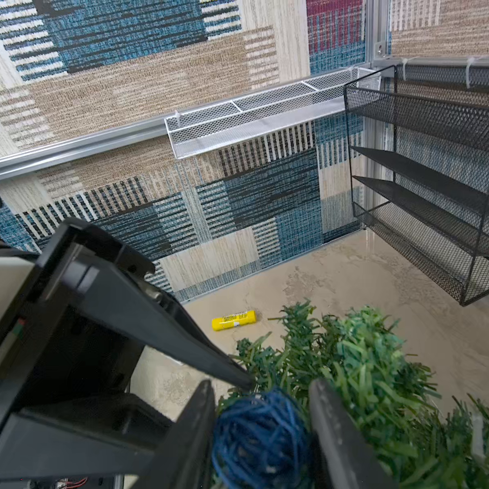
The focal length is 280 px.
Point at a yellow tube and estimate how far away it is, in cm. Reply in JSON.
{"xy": [235, 320], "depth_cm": 61.6}
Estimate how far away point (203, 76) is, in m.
0.555
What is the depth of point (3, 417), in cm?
9.7
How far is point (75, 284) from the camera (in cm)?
11.4
